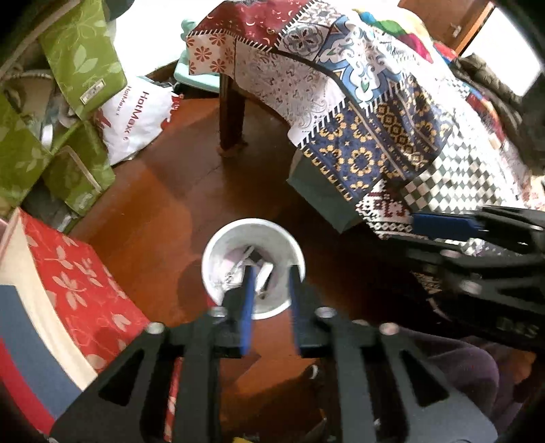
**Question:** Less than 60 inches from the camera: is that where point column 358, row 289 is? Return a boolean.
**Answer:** true

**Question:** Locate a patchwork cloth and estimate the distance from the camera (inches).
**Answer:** column 375, row 136, 10 inches

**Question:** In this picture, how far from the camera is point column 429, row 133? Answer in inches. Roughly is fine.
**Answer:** roughly 9 inches

